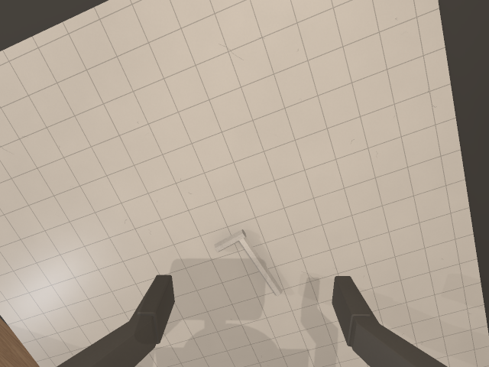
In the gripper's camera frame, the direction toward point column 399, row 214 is up.
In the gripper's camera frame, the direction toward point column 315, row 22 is up.
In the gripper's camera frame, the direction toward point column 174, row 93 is up.
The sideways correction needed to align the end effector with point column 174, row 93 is 4.7 cm to the left.
